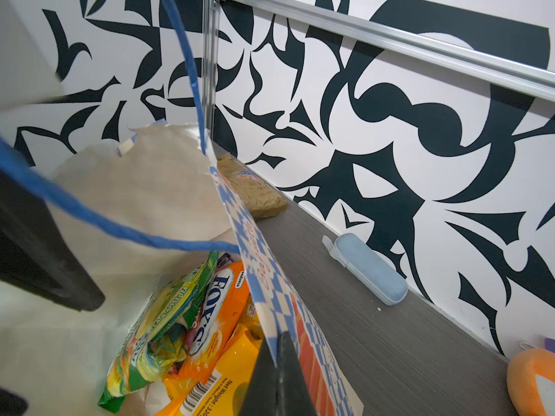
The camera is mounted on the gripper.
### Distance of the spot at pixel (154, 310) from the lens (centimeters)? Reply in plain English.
The spot at pixel (154, 310) lies at roughly 23.8 cm from the camera.

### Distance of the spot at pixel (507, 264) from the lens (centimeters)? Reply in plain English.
The spot at pixel (507, 264) lies at roughly 42.7 cm from the camera.

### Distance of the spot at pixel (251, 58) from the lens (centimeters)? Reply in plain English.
The spot at pixel (251, 58) lies at roughly 67.6 cm from the camera.

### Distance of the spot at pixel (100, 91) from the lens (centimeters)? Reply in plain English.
The spot at pixel (100, 91) lies at roughly 60.5 cm from the camera.

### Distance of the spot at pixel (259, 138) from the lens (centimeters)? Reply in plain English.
The spot at pixel (259, 138) lies at roughly 75.9 cm from the camera.

